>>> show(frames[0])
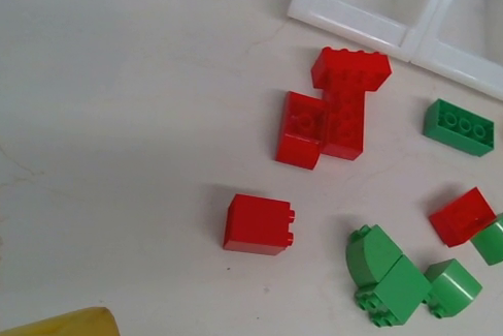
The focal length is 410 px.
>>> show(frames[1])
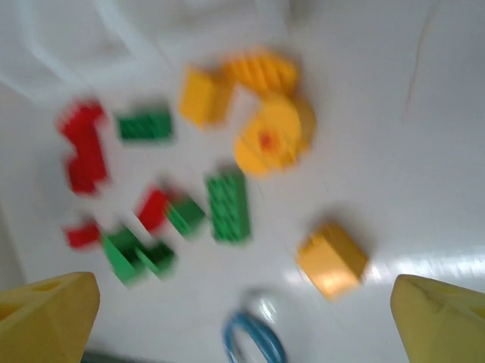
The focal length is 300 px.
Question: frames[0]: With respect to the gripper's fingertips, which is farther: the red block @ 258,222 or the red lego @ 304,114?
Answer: red lego

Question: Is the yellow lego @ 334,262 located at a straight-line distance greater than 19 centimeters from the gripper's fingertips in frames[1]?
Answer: No

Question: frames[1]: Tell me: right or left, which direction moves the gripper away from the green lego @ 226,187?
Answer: right

